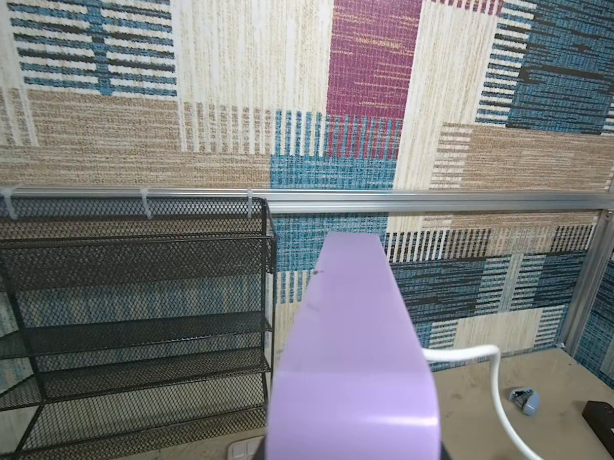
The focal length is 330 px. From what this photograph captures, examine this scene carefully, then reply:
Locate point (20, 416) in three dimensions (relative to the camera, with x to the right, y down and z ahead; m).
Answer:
(-0.379, 0.236, 0.499)

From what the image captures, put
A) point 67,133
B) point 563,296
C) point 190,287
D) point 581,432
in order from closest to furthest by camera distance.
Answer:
point 67,133, point 190,287, point 581,432, point 563,296

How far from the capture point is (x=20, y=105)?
385 millimetres

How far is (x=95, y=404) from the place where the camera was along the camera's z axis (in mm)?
514

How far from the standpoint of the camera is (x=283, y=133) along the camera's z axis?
0.469m

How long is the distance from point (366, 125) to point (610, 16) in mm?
515

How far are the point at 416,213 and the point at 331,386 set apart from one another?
1.824 ft

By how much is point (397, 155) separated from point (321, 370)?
1.643ft

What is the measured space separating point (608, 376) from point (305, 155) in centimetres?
87.2

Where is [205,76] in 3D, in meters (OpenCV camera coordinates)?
(-0.118, -0.171, 0.417)

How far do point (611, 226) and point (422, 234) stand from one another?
1.627 ft

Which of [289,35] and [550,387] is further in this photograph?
[550,387]

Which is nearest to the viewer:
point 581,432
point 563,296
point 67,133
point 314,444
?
point 314,444

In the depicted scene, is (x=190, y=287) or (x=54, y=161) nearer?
(x=54, y=161)

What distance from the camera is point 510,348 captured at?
77.0 centimetres

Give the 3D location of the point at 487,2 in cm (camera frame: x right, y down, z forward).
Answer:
(28.3, -33.5, 48.6)

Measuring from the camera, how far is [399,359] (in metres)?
0.078

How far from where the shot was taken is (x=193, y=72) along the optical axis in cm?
41.2

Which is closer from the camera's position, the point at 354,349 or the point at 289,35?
the point at 354,349

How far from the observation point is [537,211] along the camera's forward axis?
65.6 centimetres

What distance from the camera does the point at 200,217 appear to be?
1.541 feet

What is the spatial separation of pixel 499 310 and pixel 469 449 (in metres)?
0.308

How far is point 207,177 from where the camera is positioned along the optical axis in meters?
0.462
